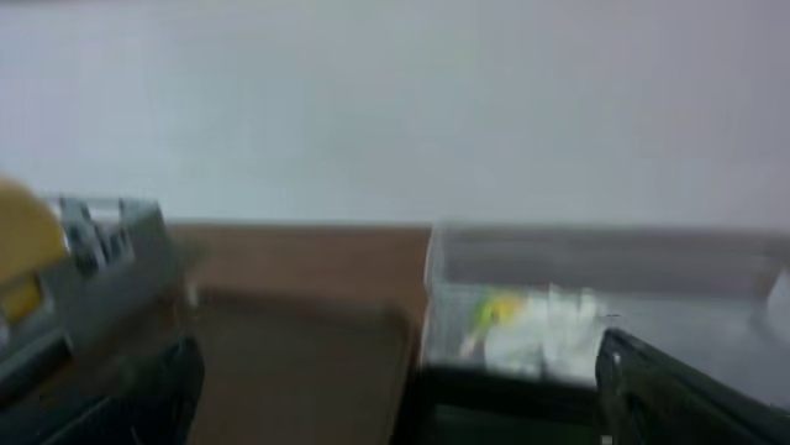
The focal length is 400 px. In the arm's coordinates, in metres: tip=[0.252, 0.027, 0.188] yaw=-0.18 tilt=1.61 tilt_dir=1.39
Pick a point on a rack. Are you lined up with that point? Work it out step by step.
Rack: pixel (100, 247)
Spot straight below the gripper: below the image
Error right in the image ≈ -0.316 m
Error up in the image ≈ 0.297 m
Image right, in the arm's axes = (cos(yaw), sin(yaw)) = (cos(-0.18), sin(-0.18)) = (0.984, -0.179)
Image up, in the arm's axes = (-sin(yaw), cos(yaw)) = (0.179, 0.984)
Move = error right × image right + error up × image up = -0.316 × (0.984, -0.179) + 0.297 × (0.179, 0.984) = (-0.258, 0.349) m
New position = tip + move = (0.252, 0.027) + (-0.258, 0.349) = (-0.006, 0.376) m
Distance to move = √((-0.258)² + 0.349²) = 0.434 m
Lined up (within 0.02 m)? 0.434 ≥ 0.02, so no
